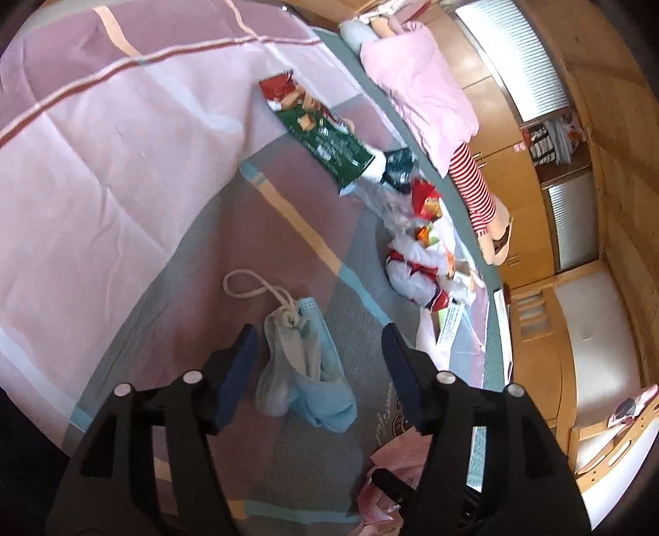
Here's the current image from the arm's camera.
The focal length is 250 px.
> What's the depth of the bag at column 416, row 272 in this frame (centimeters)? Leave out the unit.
24.4
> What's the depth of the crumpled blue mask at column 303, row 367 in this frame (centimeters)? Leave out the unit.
13.7
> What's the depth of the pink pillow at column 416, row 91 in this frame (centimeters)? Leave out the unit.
57.8
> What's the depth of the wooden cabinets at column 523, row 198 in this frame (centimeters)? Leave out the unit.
109.5
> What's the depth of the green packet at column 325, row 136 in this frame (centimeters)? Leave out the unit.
22.9
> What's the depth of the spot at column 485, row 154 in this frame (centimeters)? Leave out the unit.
105.3
